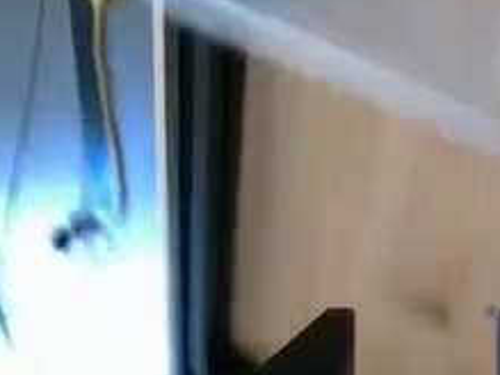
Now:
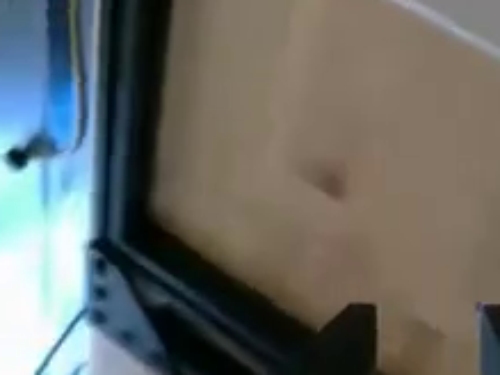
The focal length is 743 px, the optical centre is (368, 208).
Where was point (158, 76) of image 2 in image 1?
[234, 213]
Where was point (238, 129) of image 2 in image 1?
[325, 262]
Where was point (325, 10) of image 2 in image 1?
[415, 143]
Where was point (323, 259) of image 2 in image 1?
out of view
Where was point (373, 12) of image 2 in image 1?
[470, 144]
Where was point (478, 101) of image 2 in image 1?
out of view
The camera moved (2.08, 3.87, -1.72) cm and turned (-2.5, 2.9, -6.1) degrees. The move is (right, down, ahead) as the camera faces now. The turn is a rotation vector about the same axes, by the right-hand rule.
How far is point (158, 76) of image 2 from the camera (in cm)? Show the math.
Same point in image 1: (234, 213)
Lens distortion: small
Corrected for the turn = (234, 213) rotated by (2.5, -2.9, 6.1) degrees = (197, 164)
Shift in y = 164 - 76 = 88 px
Pixels from centre = 164 - 208 = -44 px
Depth = (focal length × move down - pixels from centre × move ahead) / shift = (743 × 3.87 - (-44) × (-1.72)) / 88 = (2875.41 - 75.68) / 88 = 2799.73 / 88 = 31.8 cm
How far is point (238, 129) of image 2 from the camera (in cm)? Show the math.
Same point in image 1: (325, 262)
Lens distortion: small
Corrected for the turn = (325, 262) rotated by (2.5, -2.9, 6.1) degrees = (284, 223)
Shift in y = 223 - 129 = 94 px
Pixels from centre = 223 - 208 = 15 px
Depth = (focal length × move down - pixels from centre × move ahead) / shift = (743 × 3.87 - 15 × (-1.72)) / 94 = (2875.41 - (-25.8)) / 94 = 2901.21 / 94 = 30.9 cm
